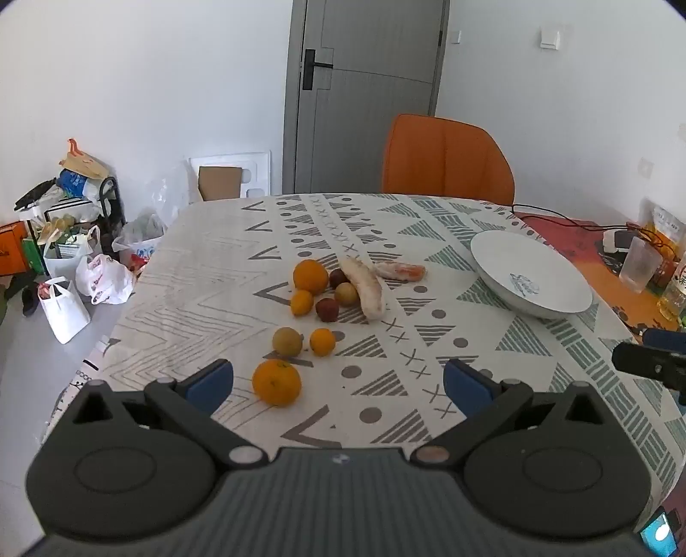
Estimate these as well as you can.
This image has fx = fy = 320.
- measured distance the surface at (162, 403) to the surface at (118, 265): 1.50 m
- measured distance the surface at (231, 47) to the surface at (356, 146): 0.91 m
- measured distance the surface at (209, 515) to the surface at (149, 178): 1.92 m
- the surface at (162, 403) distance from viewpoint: 0.07 m
